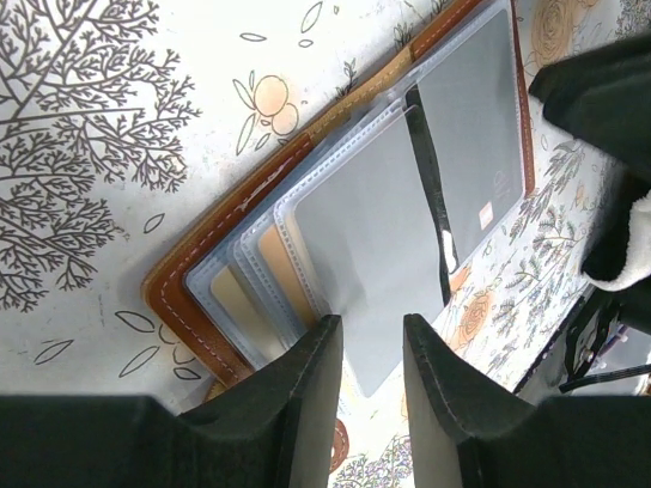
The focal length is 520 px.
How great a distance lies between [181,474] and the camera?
0.04 meters

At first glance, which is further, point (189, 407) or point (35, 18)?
point (189, 407)

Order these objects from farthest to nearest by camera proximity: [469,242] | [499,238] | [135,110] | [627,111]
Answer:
[499,238]
[469,242]
[627,111]
[135,110]

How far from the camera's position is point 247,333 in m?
0.14

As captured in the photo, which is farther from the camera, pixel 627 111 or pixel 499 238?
pixel 499 238

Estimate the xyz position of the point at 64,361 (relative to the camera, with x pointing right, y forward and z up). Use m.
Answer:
(-0.055, 0.113, -0.025)

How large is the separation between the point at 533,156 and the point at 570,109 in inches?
2.75

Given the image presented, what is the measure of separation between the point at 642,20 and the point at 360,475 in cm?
29.6

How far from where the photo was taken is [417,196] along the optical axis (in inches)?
6.55

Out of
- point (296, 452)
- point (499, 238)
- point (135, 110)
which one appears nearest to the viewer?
point (296, 452)

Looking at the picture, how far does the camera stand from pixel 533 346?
1.118 ft

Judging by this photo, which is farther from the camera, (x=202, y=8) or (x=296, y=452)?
(x=202, y=8)

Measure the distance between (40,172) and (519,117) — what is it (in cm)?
16.9

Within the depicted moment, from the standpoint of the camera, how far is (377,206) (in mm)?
154

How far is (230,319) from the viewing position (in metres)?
0.13

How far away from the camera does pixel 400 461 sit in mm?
247

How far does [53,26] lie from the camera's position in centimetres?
9.2

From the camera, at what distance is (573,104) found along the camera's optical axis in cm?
16.7

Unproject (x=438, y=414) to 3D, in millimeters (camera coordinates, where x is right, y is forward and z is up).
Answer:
(17, 74, -25)

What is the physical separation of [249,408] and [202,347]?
5.9 cm

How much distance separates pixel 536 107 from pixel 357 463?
177mm

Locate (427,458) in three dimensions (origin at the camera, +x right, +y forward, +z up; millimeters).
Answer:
(18, 87, -37)

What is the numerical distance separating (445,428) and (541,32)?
0.20 meters
